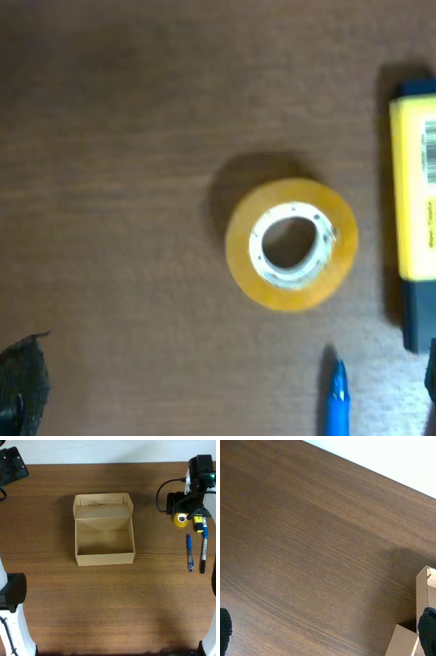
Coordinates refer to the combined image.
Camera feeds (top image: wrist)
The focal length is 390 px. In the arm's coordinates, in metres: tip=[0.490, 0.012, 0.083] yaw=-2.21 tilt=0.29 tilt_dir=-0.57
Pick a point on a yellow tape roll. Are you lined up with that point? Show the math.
Yellow tape roll: at (290, 246)
Spot straight below the gripper: (245, 275)
Gap right in the picture ≈ 0.021 m
Gap up in the picture ≈ 0.009 m
Picture right, in the arm's axes = (cos(yaw), sin(yaw)) = (cos(-2.21), sin(-2.21)) = (-0.597, -0.803)
Picture up, in the arm's axes = (-sin(yaw), cos(yaw)) = (0.803, -0.597)
Move = gap right · picture right + gap up · picture up = 0.021 · (-0.597, -0.803) + 0.009 · (0.803, -0.597) = (-0.005, -0.022) m
Target = tip + move = (0.490, 0.012) + (-0.005, -0.022) = (0.485, -0.010) m
Length of the move = √((-0.005)² + (-0.022)²) = 0.023 m
Lined up (within 0.02 m)? 0.023 ≥ 0.02, so no
